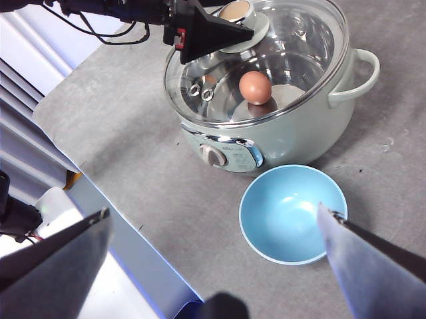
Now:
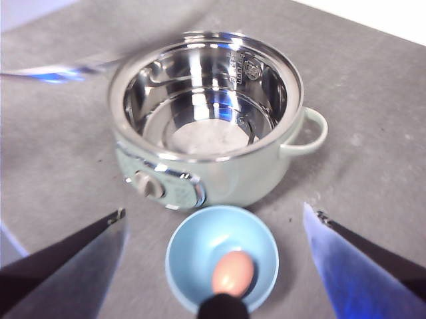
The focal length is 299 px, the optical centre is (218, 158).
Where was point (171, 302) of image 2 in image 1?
[249, 255]
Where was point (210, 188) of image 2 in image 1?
[265, 149]
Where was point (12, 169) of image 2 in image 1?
[115, 162]
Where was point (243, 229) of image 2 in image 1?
[307, 184]
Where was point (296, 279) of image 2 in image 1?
[371, 226]
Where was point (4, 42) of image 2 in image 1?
[93, 61]
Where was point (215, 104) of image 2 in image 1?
[268, 70]
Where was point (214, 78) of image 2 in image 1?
[262, 45]
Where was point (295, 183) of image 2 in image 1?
[364, 132]
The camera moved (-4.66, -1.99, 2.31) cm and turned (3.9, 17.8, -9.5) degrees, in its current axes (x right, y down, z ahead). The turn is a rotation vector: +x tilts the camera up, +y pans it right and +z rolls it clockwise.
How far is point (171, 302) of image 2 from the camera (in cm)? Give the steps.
Same point in image 1: (249, 255)
Lens distortion: small
Corrected for the turn = (249, 255) rotated by (-3.9, -17.8, 9.5) degrees = (136, 277)
Disparity in x = 136 − 171 = -35 px
Pixels from centre = 136 − 218 = -82 px
Depth = (focal length × move right − pixels from centre × move ahead) ÷ disparity = (299 × (-4.66) − (-82) × 2.31) ÷ (-35) = (-1393.34 − (-189.42)) ÷ (-35) = -1203.92 ÷ (-35) = 34.4 cm
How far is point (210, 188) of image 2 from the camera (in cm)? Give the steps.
Same point in image 1: (265, 149)
Lens distortion: small
Corrected for the turn = (265, 149) rotated by (-3.9, -17.8, 9.5) degrees = (171, 170)
Disparity in x = 171 − 210 = -39 px
Pixels from centre = 171 − 218 = -47 px
Depth = (focal length × move right − pixels from centre × move ahead) ÷ disparity = (299 × (-4.66) − (-47) × 2.31) ÷ (-39) = (-1393.34 − (-108.57)) ÷ (-39) = -1284.77 ÷ (-39) = 32.9 cm
